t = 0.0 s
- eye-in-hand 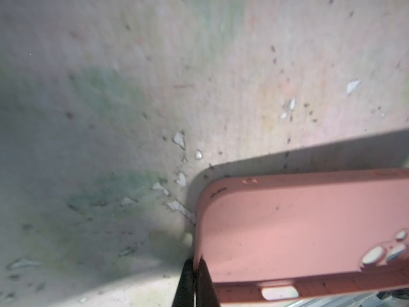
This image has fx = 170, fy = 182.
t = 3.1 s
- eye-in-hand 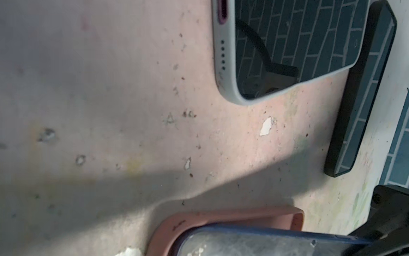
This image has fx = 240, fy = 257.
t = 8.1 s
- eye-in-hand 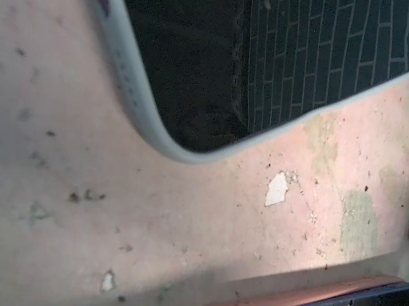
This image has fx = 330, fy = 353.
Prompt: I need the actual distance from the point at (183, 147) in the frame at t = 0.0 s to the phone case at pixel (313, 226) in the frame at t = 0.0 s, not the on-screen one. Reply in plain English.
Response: Close to 9.0 centimetres.

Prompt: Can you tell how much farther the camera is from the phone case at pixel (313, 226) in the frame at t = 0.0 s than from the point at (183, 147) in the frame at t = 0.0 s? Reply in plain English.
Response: The phone case at pixel (313, 226) in the frame at t = 0.0 s is farther by 3.7 centimetres.

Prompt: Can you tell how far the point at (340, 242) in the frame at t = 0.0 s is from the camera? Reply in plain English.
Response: Depth: 11.5 centimetres.

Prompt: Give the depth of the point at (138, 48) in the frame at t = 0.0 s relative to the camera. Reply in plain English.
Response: About 4.9 centimetres from the camera.

